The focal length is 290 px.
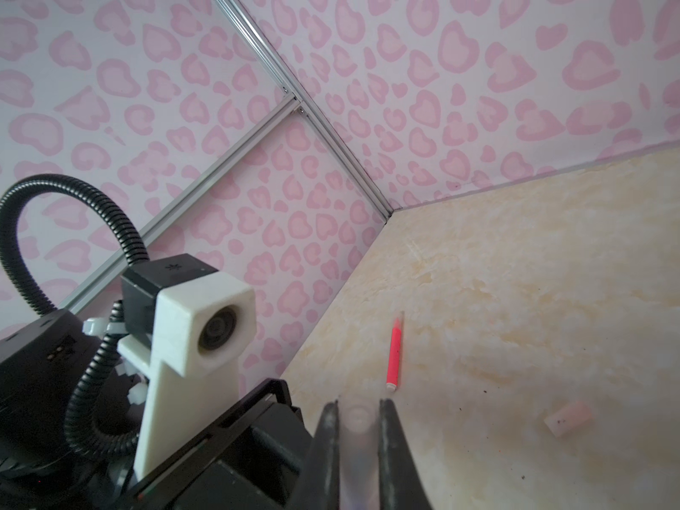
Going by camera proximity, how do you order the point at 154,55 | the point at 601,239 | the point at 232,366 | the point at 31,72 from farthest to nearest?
the point at 154,55, the point at 31,72, the point at 601,239, the point at 232,366

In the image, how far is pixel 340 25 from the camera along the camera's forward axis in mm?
571

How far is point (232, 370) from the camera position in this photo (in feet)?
0.50

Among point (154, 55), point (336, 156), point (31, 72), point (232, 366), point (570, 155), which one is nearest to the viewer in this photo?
point (232, 366)

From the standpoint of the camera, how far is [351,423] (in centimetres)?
8.5

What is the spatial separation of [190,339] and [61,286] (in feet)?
2.15

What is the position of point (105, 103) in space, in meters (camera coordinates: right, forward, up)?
(-0.466, 0.597, 0.283)

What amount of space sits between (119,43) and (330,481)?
2.739 feet

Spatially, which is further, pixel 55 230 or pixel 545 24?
pixel 55 230

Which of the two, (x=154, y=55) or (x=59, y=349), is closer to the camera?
(x=59, y=349)

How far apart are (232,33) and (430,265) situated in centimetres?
69.6

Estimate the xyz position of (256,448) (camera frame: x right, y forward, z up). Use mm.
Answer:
(-40, 141, -88)

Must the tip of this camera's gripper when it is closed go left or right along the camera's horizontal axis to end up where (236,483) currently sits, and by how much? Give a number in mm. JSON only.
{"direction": "left", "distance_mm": 45}

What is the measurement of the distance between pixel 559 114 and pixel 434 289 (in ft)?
1.07

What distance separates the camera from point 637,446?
0.20 metres

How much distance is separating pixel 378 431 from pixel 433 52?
22.82 inches

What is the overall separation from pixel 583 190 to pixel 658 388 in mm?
280

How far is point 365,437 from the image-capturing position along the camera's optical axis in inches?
3.24

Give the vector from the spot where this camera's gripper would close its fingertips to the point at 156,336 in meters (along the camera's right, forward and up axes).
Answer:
(-0.074, 0.018, 0.022)

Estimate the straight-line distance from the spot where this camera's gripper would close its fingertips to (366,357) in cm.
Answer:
42.0

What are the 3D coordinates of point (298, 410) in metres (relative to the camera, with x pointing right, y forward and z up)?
(-0.026, 0.183, -0.093)

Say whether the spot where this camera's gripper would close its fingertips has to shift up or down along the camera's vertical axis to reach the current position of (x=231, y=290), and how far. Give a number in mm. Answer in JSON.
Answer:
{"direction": "up", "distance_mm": 37}

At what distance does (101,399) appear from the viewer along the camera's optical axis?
152 mm

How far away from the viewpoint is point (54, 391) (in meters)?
0.15

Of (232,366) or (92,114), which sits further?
(92,114)

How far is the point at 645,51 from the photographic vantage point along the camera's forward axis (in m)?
0.33

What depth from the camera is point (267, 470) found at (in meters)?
0.14
